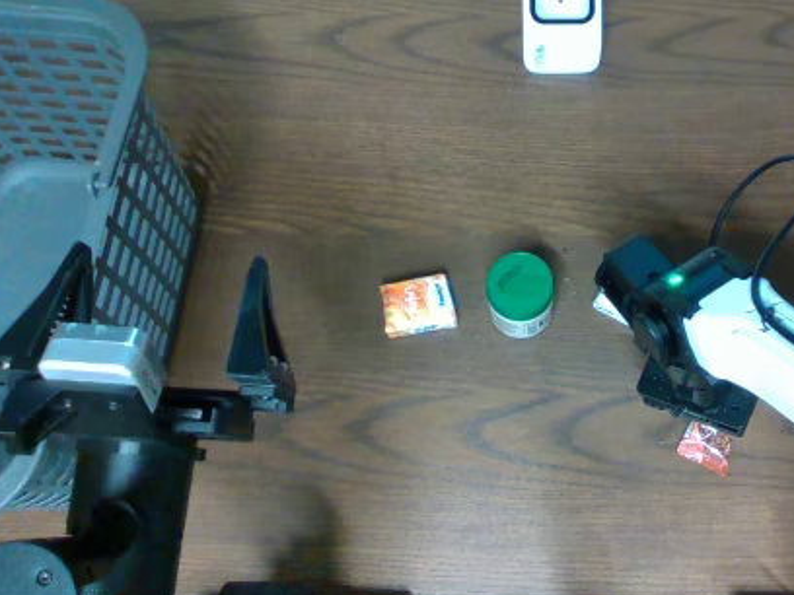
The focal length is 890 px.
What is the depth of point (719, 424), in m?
0.788
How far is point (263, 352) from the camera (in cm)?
46.0
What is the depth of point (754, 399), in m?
0.769
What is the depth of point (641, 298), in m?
0.652
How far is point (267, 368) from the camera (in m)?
0.456
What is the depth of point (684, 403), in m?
0.782
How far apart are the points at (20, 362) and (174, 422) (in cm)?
8.4
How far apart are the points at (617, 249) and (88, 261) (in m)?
0.391
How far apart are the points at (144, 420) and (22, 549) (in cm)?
9.0
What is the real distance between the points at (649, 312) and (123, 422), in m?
0.352
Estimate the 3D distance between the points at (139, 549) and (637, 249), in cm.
42.9
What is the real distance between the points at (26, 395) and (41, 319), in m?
0.041
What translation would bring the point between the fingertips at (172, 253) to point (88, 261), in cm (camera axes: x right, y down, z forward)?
-4.8, 0.4, 0.1
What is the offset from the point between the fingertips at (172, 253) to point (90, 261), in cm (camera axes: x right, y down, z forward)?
-4.7, 0.4, 0.3
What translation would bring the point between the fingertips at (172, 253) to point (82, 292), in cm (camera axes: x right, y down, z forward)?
-5.0, 2.2, -0.1
